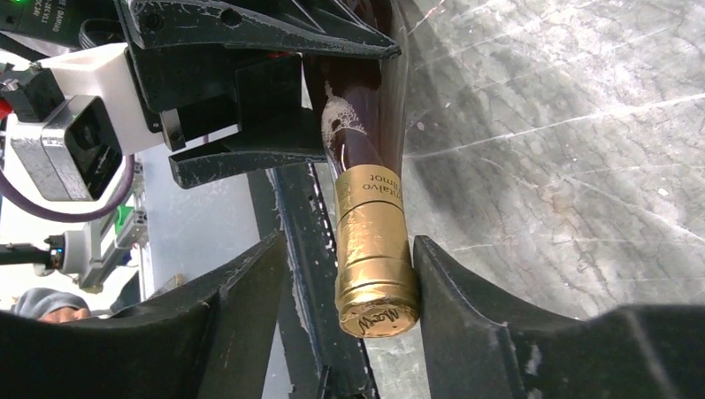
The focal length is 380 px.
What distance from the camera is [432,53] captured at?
0.317 m

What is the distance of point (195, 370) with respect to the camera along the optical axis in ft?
0.238

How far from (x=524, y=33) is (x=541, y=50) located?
0.020m

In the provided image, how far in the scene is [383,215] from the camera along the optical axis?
0.142 meters

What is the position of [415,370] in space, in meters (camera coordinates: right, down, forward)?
(0.050, 0.136, 0.305)

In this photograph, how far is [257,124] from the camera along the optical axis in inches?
9.83

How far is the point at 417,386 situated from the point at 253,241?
273 mm

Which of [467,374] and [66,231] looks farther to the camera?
[66,231]

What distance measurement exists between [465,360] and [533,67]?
0.796 feet

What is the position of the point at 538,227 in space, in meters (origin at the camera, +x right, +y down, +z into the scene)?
(0.121, 0.018, 0.246)

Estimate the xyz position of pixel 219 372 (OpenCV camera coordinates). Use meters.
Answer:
(-0.029, 0.038, 0.085)

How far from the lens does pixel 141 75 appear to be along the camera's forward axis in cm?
19.0

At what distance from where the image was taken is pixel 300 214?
1.399 ft

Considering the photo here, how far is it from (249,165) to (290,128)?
0.119 feet

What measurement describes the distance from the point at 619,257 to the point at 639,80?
10.3cm

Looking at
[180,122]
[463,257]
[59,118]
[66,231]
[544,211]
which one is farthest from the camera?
[66,231]

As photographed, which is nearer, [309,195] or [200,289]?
[200,289]

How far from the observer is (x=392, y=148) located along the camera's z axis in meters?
0.173

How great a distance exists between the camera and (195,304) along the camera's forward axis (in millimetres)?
80

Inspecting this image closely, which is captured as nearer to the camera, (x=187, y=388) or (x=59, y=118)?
(x=187, y=388)

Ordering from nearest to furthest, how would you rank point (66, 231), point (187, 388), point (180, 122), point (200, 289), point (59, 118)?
point (187, 388) → point (200, 289) → point (59, 118) → point (180, 122) → point (66, 231)

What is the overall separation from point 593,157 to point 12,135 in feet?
0.968

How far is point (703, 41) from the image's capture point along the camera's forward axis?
0.637 ft
